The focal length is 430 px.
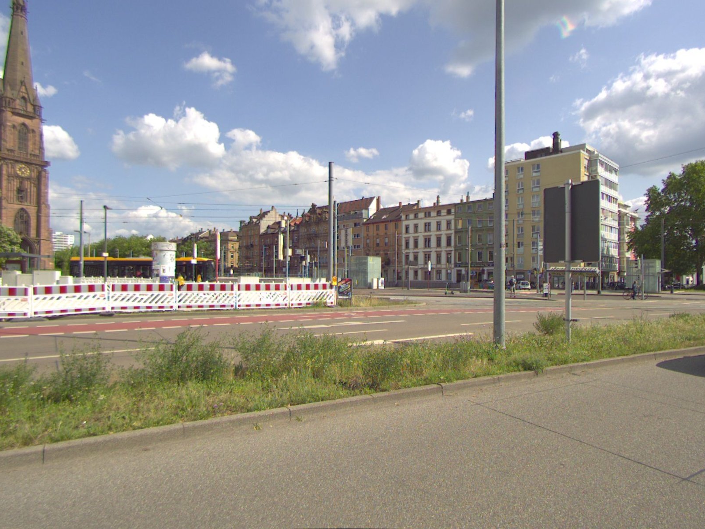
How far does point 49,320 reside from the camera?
12.2 metres

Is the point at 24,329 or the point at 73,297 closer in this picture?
the point at 24,329

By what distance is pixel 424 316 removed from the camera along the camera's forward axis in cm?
1495

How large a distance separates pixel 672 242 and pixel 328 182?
233ft

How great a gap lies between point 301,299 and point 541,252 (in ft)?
34.8

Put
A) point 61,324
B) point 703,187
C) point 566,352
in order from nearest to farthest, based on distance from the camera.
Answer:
point 566,352
point 61,324
point 703,187

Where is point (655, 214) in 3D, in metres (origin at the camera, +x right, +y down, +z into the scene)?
(50.50, -8.09, 72.93)

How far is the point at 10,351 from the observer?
308 inches

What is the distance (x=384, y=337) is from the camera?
10.2 meters

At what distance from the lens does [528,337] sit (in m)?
9.96

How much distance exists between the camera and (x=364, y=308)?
56.1 feet

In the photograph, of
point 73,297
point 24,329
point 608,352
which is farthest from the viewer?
point 73,297

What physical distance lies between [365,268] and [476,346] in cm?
4969

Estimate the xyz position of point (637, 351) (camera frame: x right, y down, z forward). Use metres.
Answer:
(5.02, 1.47, 7.70)

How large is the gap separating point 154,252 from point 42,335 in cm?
1126

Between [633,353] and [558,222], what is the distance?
3.03 metres

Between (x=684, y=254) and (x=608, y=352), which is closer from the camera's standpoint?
(x=608, y=352)

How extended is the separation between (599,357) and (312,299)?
495 inches

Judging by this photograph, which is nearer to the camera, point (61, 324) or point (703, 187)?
point (61, 324)

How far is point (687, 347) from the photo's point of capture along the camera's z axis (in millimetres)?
8496

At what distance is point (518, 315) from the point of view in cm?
1583

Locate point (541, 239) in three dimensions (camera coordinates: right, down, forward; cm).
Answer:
(419, -54, 969)

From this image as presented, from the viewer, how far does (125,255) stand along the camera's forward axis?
3650cm
